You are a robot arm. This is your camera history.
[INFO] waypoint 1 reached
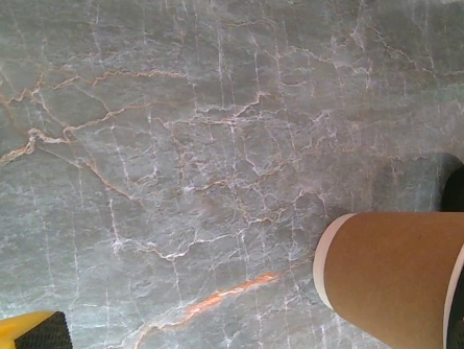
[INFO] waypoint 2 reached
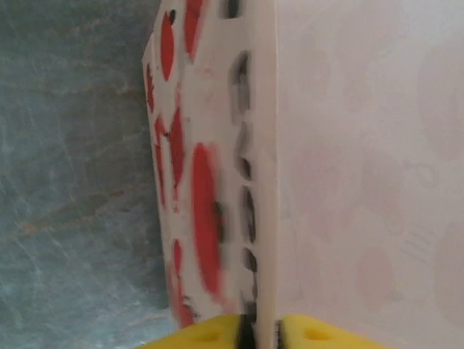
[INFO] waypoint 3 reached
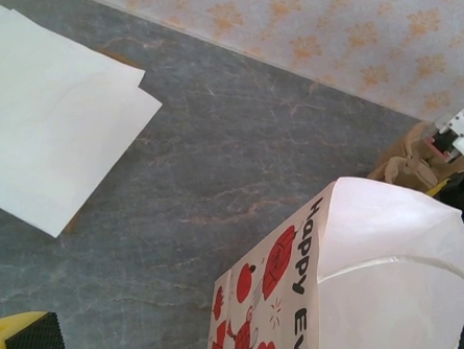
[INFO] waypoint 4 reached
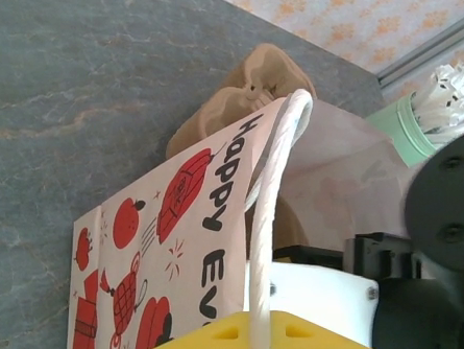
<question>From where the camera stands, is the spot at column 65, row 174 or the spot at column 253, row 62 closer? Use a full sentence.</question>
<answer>In this photo, of the spot at column 65, row 174 and the spot at column 253, row 62, the one closer to the camera is the spot at column 65, row 174.</answer>
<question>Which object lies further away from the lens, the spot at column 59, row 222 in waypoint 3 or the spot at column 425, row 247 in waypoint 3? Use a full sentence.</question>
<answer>Of the spot at column 59, row 222 in waypoint 3 and the spot at column 425, row 247 in waypoint 3, the more remote from the camera is the spot at column 59, row 222 in waypoint 3.</answer>
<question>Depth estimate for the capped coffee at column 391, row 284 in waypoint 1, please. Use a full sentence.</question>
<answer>The estimated depth of the capped coffee at column 391, row 284 in waypoint 1 from the camera is 7.1in.</answer>
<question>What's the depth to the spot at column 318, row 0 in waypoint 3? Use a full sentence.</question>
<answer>From the look of it, the spot at column 318, row 0 in waypoint 3 is 24.2in from the camera.</answer>
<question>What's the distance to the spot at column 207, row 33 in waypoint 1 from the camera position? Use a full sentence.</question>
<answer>Looking through the camera, the spot at column 207, row 33 in waypoint 1 is about 7.6in away.</answer>
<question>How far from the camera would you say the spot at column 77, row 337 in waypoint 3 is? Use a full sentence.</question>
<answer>The photo places the spot at column 77, row 337 in waypoint 3 at a depth of 15.9in.</answer>
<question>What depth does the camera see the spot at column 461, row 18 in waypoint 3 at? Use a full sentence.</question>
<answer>The depth at the spot at column 461, row 18 in waypoint 3 is 24.2in.</answer>
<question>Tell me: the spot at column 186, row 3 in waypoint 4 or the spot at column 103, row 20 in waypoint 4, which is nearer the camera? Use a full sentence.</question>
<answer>Depth-wise, of the spot at column 186, row 3 in waypoint 4 and the spot at column 103, row 20 in waypoint 4, the nearer is the spot at column 103, row 20 in waypoint 4.</answer>
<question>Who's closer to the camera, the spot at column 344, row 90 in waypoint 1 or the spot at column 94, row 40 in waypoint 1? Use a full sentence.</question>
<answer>Of the spot at column 94, row 40 in waypoint 1 and the spot at column 344, row 90 in waypoint 1, the one nearer the lens is the spot at column 94, row 40 in waypoint 1.</answer>
